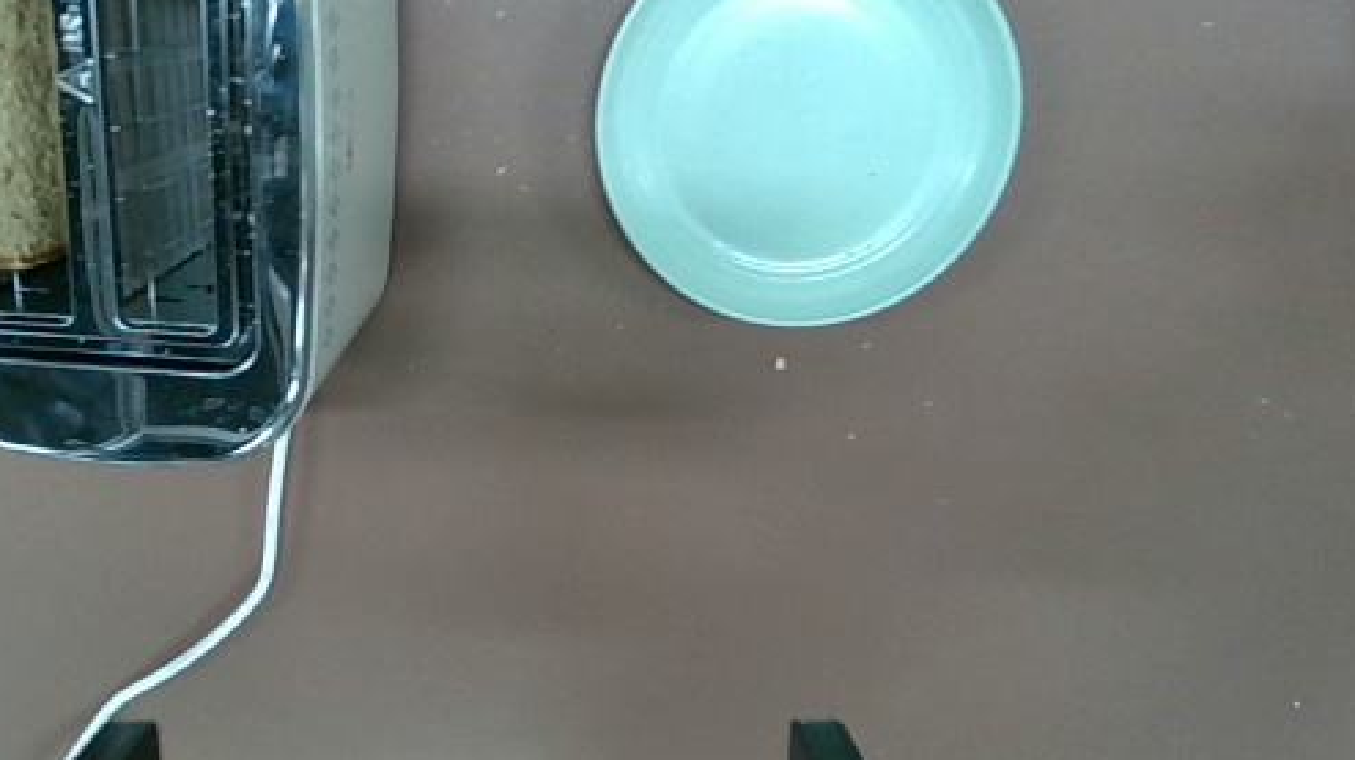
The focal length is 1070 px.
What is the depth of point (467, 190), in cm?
54.2
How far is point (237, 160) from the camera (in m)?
0.358
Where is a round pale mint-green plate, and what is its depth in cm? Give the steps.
Position in the image: (816, 102)
Opposite edges: (599, 115), (1021, 115)
Size in the image = 1021 - 599 = 422 px
Real size: about 19.8 cm
Depth = focal length * real size / size in the image = 1070 * 19.8 / 422 = 50.2 cm
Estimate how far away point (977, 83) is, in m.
0.501
